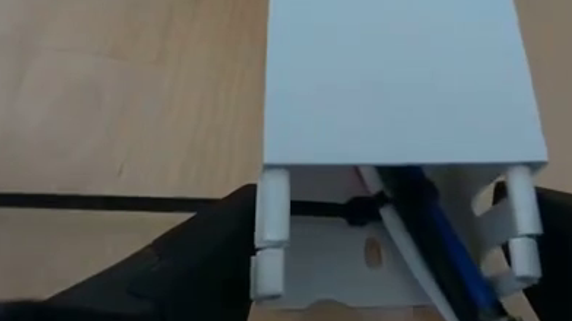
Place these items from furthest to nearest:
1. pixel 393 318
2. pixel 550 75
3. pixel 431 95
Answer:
1. pixel 550 75
2. pixel 393 318
3. pixel 431 95

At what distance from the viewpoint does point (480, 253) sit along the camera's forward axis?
90 mm

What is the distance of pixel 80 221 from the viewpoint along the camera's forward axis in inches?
5.21

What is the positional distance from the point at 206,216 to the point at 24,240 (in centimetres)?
7.0

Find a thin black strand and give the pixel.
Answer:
(89, 202)

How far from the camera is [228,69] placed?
146 mm

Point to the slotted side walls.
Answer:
[267,229]

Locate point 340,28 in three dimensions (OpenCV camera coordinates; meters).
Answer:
(0.011, -0.026, 0.089)

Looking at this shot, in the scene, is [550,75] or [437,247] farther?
[550,75]

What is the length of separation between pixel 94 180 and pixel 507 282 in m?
0.107

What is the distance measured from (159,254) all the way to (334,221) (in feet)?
0.191

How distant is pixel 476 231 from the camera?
91 mm

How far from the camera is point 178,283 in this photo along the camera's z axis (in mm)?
65

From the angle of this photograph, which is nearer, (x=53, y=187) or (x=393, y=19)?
(x=393, y=19)

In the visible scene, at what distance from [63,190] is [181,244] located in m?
0.074

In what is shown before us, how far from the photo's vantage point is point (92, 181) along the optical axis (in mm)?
136

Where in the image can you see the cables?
(432, 241)

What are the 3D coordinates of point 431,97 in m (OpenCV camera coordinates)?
(0.026, -0.011, 0.083)

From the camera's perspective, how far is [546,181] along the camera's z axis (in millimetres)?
129

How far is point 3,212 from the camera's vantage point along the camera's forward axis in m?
0.134
